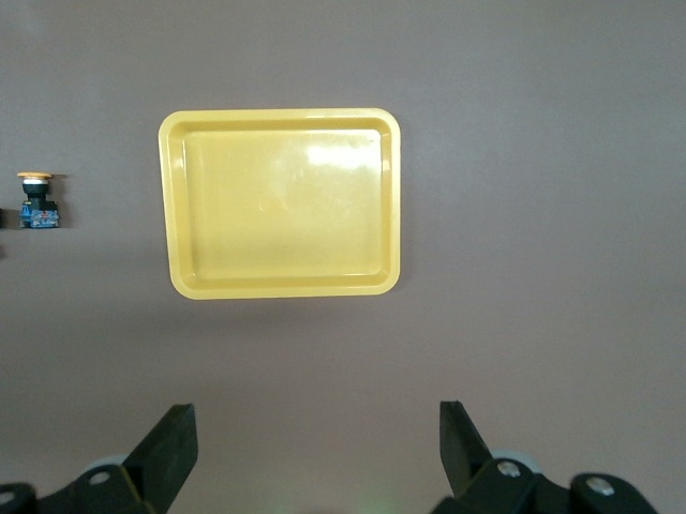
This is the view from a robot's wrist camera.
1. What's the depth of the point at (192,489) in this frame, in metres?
0.684 metres
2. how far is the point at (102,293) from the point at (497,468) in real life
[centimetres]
66.2 centimetres
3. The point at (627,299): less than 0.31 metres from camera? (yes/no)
No
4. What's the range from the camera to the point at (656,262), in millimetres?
638 millimetres
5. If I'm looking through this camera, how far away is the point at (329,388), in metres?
0.660 metres
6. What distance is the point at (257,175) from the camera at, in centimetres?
60.2 centimetres
